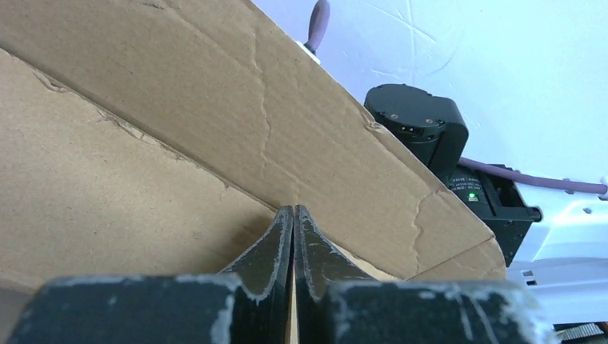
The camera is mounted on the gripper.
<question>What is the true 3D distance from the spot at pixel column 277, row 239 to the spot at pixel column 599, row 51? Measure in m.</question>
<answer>Approx. 0.595 m</answer>
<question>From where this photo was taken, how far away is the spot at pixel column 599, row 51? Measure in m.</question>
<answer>Approx. 0.483 m</answer>
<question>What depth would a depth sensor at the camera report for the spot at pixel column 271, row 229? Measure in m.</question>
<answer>Approx. 0.112 m</answer>
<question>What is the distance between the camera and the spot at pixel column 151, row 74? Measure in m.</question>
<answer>Approx. 0.115 m</answer>
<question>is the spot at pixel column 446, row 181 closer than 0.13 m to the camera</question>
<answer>No</answer>
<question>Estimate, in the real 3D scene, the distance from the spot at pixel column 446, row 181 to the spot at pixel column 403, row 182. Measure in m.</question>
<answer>Approx. 0.093 m</answer>
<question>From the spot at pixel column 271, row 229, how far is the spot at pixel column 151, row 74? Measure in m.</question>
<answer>Approx. 0.066 m</answer>
